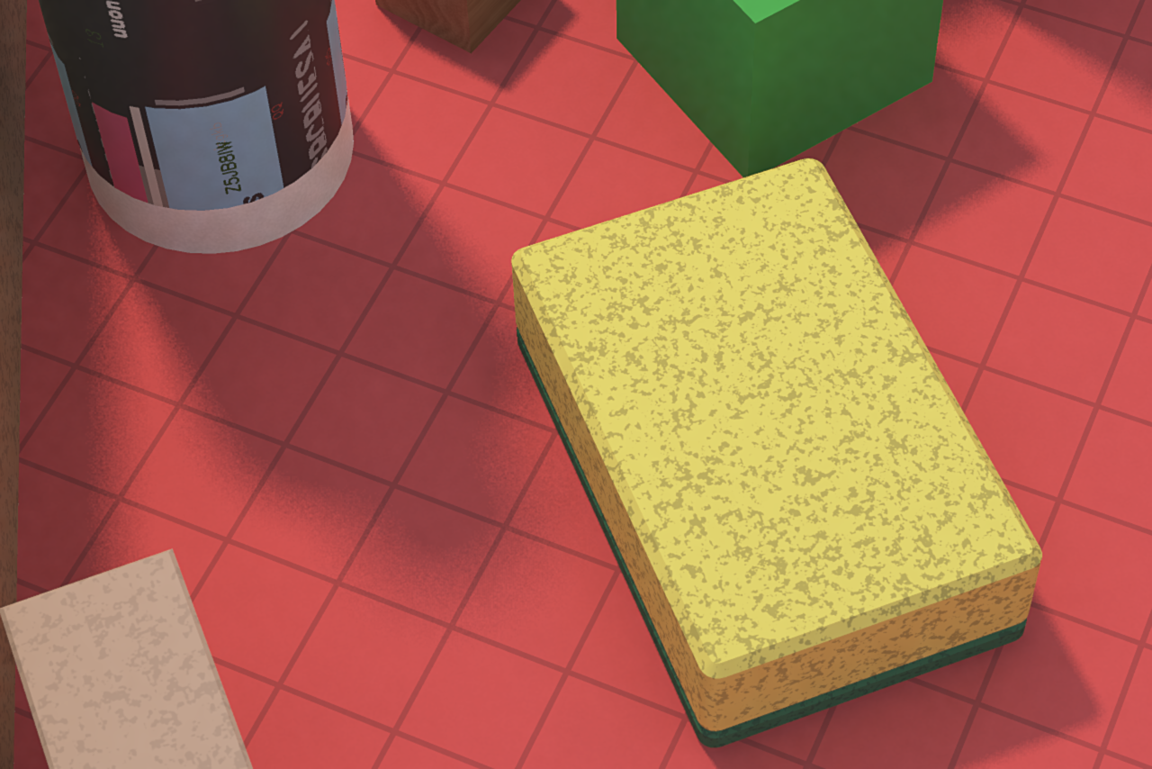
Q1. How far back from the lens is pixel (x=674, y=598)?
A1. about 47.9 cm

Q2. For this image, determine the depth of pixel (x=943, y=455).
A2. about 49.5 cm

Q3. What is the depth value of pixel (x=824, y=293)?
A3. about 51.7 cm

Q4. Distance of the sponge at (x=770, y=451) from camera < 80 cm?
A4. yes

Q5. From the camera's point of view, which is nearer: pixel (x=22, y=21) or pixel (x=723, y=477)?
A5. pixel (x=723, y=477)

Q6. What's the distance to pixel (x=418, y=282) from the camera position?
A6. about 55.9 cm

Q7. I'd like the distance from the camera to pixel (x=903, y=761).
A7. about 49.2 cm

